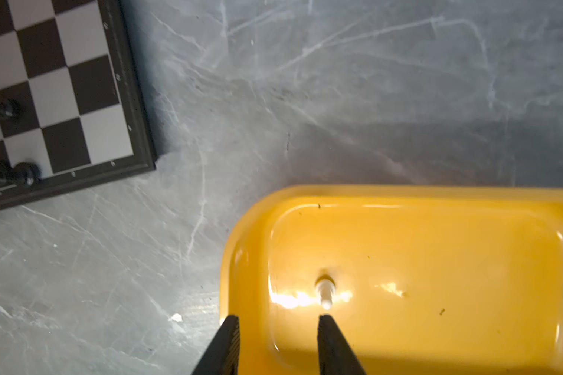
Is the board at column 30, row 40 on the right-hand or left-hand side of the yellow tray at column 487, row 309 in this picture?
left
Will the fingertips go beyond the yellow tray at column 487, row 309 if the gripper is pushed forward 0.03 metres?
no
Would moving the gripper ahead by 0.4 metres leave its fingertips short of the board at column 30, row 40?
no
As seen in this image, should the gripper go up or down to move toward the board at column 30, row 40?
up
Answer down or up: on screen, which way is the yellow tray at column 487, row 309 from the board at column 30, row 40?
down
